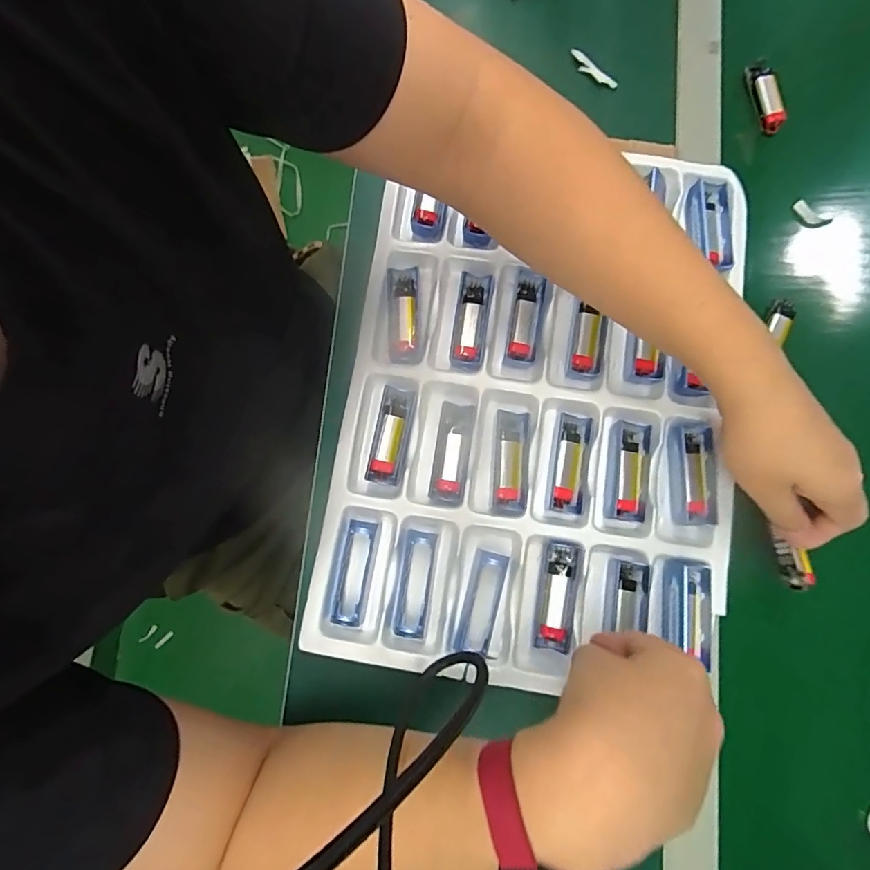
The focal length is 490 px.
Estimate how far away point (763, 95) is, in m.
0.451
